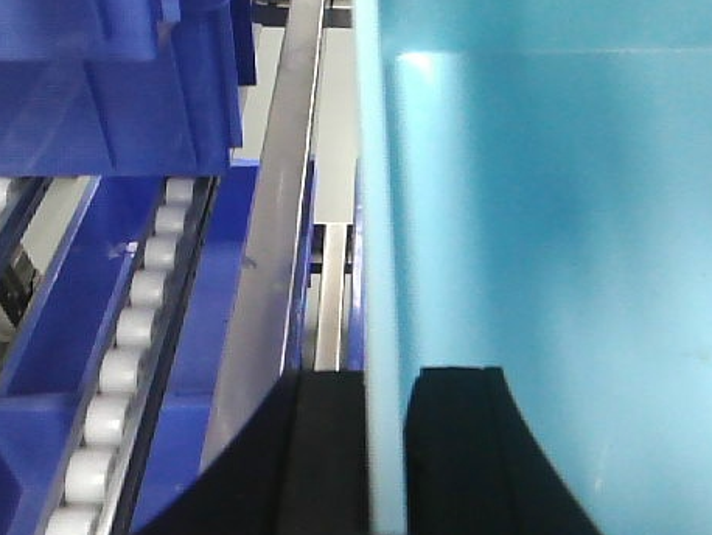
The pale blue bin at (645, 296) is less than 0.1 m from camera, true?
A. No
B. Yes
A. No
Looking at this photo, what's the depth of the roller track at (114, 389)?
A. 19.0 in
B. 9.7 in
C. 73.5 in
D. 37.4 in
A. 19.0 in
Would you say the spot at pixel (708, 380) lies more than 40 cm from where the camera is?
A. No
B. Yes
A. No
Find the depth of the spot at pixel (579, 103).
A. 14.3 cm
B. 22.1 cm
B. 22.1 cm
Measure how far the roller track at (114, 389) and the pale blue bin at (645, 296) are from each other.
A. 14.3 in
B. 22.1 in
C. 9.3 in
A. 14.3 in
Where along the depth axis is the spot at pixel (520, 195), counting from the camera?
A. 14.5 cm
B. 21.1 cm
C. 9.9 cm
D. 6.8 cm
B. 21.1 cm
